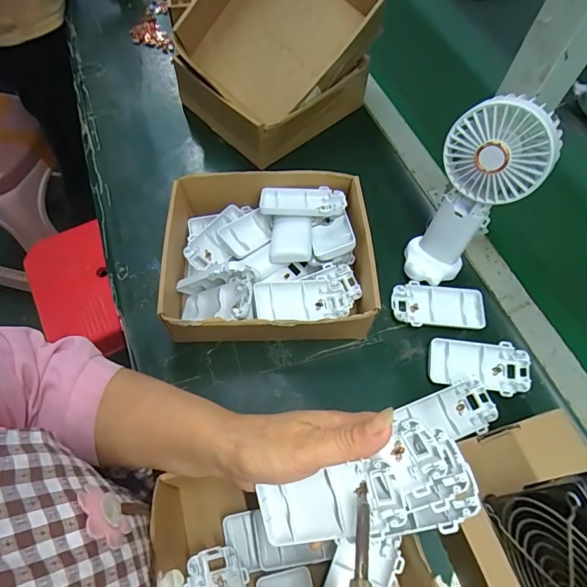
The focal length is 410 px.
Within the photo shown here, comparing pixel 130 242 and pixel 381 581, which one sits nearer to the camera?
pixel 381 581

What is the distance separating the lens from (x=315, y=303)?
16.79 inches

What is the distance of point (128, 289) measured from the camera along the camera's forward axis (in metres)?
0.474

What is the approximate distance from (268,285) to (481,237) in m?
0.275

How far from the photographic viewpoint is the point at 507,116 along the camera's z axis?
13.77 inches

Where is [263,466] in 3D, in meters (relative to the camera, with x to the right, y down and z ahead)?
(-0.020, 0.111, 0.260)

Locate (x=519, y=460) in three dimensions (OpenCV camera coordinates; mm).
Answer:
(184, 137, 348)

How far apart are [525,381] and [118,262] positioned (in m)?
0.463

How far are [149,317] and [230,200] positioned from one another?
0.166 m

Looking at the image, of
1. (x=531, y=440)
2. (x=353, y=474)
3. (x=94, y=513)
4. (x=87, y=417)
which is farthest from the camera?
(x=531, y=440)

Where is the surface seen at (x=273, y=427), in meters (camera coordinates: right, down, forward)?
(-0.014, 0.090, 0.273)

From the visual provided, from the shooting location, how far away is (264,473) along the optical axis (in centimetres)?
26.1

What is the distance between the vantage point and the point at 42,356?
0.330 metres

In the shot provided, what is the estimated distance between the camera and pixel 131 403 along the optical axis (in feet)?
1.018

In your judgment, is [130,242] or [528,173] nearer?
[528,173]

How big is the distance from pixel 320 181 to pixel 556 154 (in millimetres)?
222

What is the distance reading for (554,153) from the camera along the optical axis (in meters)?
0.350

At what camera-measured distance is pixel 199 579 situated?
32.0 centimetres

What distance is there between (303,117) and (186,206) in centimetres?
18.9

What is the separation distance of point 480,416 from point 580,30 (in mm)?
323

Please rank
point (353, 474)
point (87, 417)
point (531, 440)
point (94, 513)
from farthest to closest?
point (531, 440)
point (87, 417)
point (353, 474)
point (94, 513)

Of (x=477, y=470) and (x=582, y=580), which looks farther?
(x=477, y=470)

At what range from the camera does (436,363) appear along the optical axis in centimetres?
42.8
